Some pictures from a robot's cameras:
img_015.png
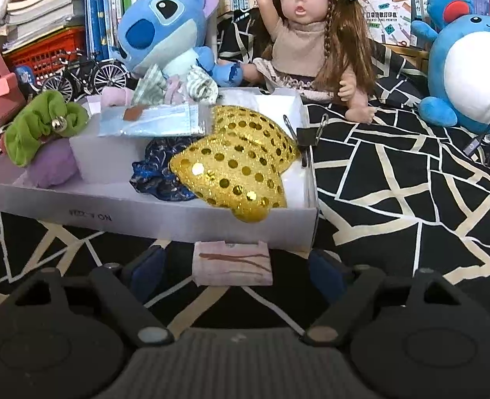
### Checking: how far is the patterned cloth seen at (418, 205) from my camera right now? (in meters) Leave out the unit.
0.204

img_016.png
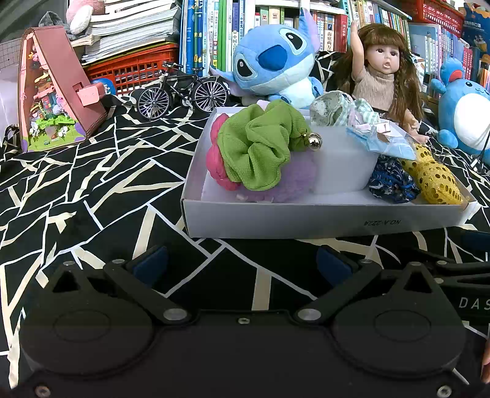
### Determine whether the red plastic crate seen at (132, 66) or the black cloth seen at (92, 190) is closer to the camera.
black cloth

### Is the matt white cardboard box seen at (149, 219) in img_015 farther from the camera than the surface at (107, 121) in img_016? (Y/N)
N

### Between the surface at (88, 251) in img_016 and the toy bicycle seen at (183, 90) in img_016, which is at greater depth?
toy bicycle seen at (183, 90) in img_016

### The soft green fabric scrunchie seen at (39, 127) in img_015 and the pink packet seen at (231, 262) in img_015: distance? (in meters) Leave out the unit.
0.193

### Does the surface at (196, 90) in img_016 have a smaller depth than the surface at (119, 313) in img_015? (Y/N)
N

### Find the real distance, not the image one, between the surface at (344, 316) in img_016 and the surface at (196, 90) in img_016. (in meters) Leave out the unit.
0.425

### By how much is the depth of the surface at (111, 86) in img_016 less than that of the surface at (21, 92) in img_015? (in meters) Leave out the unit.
0.061

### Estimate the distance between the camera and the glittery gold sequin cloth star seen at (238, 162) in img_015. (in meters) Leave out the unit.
0.173

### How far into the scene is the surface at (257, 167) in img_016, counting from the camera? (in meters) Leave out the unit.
0.160

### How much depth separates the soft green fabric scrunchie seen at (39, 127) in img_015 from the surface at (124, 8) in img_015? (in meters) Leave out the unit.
0.228

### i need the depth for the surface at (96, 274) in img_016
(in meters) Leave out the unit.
0.076

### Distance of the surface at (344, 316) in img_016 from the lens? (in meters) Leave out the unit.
0.054

